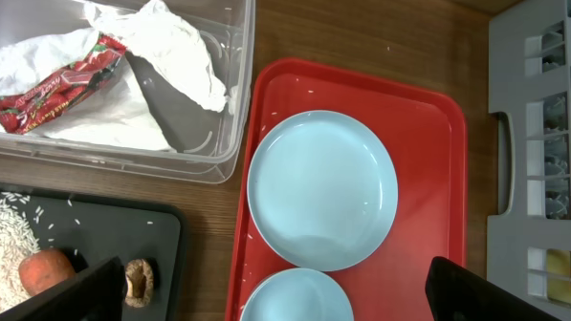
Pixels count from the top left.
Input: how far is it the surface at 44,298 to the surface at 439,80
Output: About 49.7 centimeters
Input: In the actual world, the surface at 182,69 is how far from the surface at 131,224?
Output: About 17.1 centimeters
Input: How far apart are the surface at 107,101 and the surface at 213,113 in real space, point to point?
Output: About 10.7 centimeters
